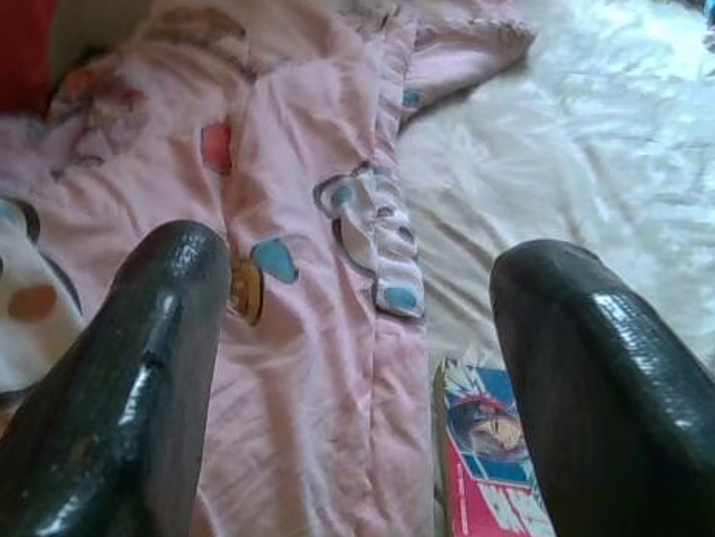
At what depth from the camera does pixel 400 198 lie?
65.7cm

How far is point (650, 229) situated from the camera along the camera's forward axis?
2.337 feet

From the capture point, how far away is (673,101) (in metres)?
0.97

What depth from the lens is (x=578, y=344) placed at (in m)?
0.07

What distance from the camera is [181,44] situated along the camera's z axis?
0.90 m

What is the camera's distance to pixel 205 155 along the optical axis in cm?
62.8

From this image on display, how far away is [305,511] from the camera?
1.322 feet

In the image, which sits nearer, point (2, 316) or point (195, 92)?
point (2, 316)

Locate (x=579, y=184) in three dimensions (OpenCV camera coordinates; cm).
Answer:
(26.7, -10.2, 76.5)

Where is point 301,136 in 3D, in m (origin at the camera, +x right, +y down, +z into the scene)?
(-0.062, -0.144, 0.673)

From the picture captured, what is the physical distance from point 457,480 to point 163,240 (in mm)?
385

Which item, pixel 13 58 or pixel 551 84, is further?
pixel 551 84

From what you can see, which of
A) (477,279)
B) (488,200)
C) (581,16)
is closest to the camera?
(477,279)

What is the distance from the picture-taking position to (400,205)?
64.8cm

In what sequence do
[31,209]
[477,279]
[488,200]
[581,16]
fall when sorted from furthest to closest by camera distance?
[581,16]
[488,200]
[477,279]
[31,209]

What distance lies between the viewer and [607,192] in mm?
761

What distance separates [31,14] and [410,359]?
581 mm

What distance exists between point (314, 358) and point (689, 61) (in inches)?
37.82

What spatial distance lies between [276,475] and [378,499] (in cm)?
6.9

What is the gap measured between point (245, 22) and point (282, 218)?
22.16 inches

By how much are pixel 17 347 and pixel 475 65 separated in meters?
0.76

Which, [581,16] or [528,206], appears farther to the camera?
[581,16]

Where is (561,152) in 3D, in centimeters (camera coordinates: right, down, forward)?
(26.2, -15.1, 81.8)
